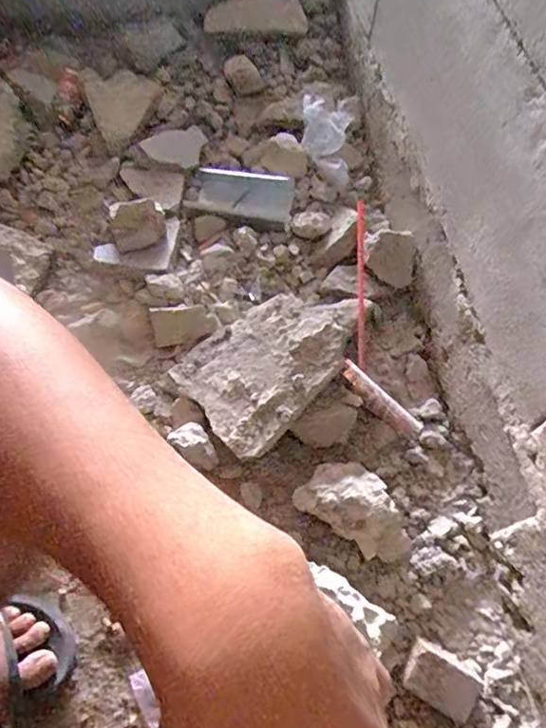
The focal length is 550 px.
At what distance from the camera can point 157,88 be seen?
80.8cm

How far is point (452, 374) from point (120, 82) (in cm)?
58.4

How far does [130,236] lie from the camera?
736 mm

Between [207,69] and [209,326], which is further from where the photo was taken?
[207,69]

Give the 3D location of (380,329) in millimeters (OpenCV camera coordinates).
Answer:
(137, -43, 697)

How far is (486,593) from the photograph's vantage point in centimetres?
58.2

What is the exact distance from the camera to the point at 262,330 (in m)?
0.653

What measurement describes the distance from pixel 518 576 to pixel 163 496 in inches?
20.04

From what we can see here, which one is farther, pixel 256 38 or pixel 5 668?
pixel 256 38

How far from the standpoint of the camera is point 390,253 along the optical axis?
27.74 inches

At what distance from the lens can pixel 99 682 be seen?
1.771ft

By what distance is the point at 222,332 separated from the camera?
66.5cm

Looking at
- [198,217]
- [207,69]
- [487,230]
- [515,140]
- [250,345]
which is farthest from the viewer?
[207,69]

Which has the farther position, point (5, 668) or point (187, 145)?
point (187, 145)

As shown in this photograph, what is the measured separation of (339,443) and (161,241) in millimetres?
372

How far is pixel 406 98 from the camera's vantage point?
67.8cm

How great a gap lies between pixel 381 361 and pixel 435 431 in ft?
0.363

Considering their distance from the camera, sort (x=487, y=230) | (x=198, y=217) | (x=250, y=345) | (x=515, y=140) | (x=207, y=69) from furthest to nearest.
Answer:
(x=207, y=69) > (x=198, y=217) > (x=250, y=345) > (x=487, y=230) > (x=515, y=140)

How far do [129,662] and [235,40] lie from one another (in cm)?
89.5

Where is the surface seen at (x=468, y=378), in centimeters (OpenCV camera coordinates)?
(21.7, 1.6, 60.7)

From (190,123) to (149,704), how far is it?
0.831 m

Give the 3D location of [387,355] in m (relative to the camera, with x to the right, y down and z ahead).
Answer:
(0.146, -0.011, 0.695)

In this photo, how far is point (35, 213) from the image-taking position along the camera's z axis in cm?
85.8
